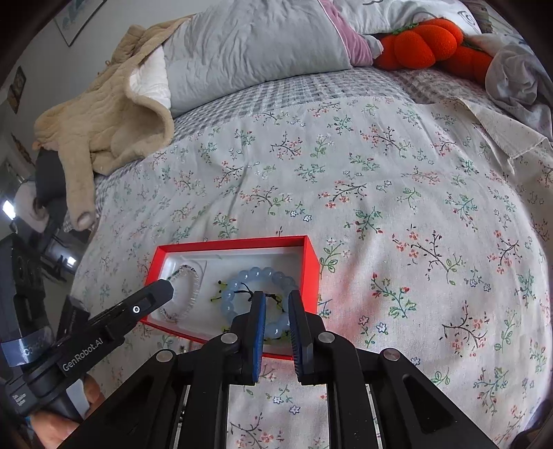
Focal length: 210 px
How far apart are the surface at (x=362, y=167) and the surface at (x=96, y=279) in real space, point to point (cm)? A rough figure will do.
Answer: Around 54 centimeters
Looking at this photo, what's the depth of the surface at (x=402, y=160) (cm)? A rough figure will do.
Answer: Around 25 centimeters
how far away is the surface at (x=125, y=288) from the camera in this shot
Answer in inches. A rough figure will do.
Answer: Around 11 inches
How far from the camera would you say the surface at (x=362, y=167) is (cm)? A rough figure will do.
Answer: Around 27 centimeters
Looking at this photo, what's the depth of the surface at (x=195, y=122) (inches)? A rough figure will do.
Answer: Around 18 inches
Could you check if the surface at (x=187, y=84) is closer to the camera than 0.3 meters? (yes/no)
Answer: No
